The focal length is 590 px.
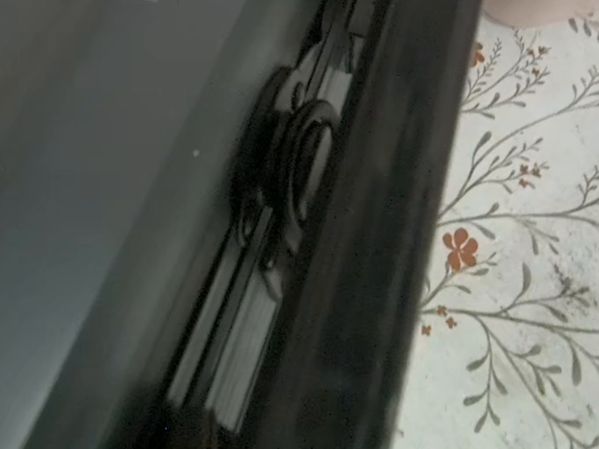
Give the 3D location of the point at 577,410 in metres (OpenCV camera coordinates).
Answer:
(0.099, 0.060, 0.228)

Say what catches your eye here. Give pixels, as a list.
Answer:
- black latch (292, 149)

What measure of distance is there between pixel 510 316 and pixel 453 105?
18.7 cm

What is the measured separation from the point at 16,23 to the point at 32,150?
0.02 metres

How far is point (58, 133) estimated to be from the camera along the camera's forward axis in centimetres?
5.9

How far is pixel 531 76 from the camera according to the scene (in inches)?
10.25

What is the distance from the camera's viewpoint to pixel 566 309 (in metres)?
0.24

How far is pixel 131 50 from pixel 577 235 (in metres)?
0.23

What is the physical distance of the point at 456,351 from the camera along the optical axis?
22.5 centimetres

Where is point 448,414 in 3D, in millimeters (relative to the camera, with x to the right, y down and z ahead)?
(51, 59, 219)

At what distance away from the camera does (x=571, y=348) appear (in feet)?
0.77

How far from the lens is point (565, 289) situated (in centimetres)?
23.9

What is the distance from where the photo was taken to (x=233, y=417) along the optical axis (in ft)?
0.30

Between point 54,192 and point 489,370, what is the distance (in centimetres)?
19.8

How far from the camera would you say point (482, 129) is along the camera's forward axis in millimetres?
250
